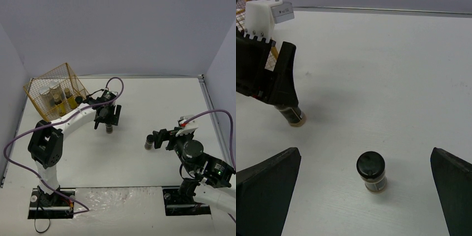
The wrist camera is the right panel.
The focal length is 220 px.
How far does the jar at pixel (371, 170) lie from the point of view of this shot? I need it in cm. -> Roughly 30.3 cm
Can you tell if the spot at pixel (344, 216) is more than 70 cm away from the camera? -> No
The spot at pixel (260, 112) or the spot at pixel (280, 71), which one's closer? -> The spot at pixel (280, 71)
Tell me: the spot at pixel (365, 13) or the spot at pixel (319, 78), which is nearer the camera? -> The spot at pixel (319, 78)
